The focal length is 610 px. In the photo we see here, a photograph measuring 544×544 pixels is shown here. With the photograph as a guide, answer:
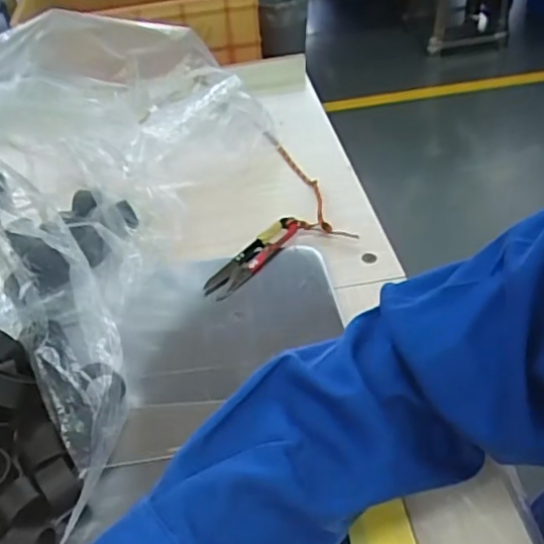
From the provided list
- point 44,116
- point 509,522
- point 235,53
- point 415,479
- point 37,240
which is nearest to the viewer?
point 415,479

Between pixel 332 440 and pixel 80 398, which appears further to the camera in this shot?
pixel 80 398

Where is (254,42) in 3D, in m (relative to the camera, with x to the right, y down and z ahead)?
(-0.063, -0.836, 2.205)

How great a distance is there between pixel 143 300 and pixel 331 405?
0.235 meters

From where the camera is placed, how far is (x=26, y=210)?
1.428 ft

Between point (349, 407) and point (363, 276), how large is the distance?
0.200 meters

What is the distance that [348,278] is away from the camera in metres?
0.493

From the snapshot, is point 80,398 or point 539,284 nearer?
point 539,284

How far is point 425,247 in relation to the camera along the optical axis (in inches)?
72.70

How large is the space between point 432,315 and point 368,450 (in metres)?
0.080

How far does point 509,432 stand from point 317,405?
0.305ft

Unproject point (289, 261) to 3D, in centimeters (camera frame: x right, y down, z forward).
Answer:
(1.4, -0.8, 49.7)

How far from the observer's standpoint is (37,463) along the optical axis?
1.136ft

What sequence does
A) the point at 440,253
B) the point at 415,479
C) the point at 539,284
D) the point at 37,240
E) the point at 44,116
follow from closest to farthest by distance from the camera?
the point at 539,284 → the point at 415,479 → the point at 37,240 → the point at 44,116 → the point at 440,253

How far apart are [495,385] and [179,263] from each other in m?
0.289

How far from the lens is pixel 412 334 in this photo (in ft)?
1.085

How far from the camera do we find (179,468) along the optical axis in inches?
11.63

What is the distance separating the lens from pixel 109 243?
0.469 metres

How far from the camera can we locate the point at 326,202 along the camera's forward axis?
554 millimetres

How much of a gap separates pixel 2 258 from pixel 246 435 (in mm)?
227

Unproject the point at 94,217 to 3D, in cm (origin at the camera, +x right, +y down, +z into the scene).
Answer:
(-14.2, -4.4, 48.0)

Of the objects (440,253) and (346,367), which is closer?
(346,367)

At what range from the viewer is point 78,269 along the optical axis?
43.4cm
